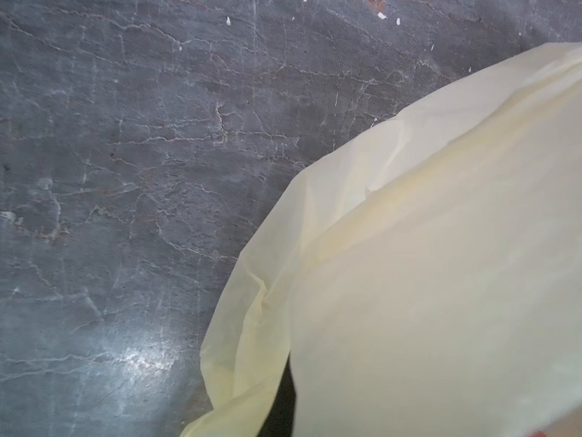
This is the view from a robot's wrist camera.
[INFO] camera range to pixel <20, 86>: 12.4 cm.
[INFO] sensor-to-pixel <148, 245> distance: 13.4 cm.
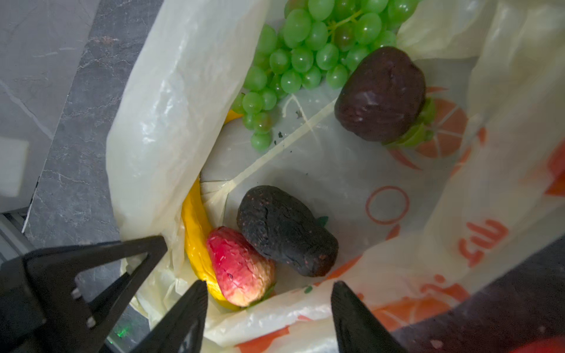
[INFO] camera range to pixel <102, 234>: 26.9 cm.
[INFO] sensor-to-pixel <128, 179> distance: 14.6 cm.
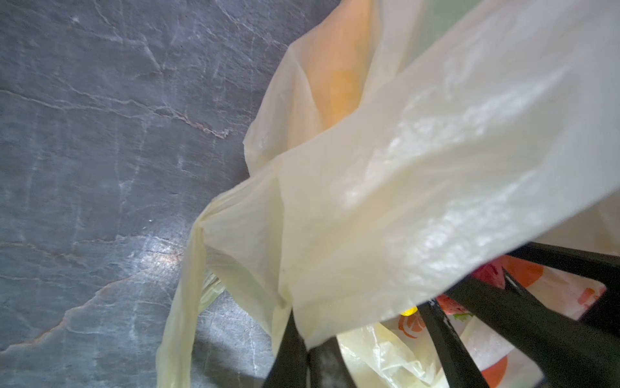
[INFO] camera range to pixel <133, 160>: 10.6 cm.
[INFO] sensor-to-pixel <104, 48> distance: 9.9 cm.
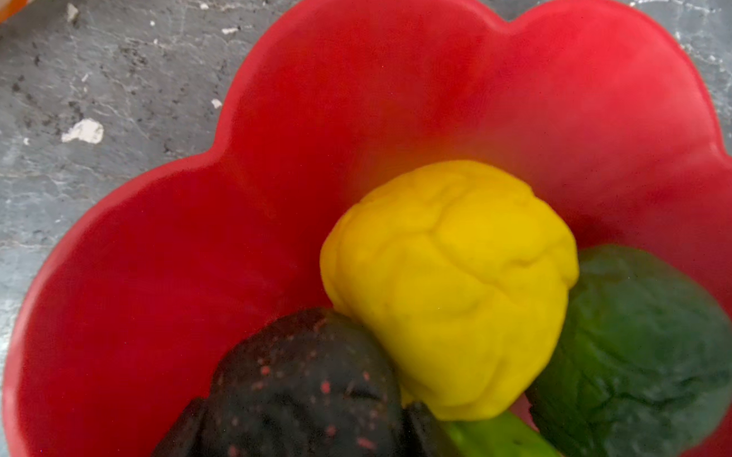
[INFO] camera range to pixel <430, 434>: 8.3 cm.
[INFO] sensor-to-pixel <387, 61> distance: 10.7 cm.
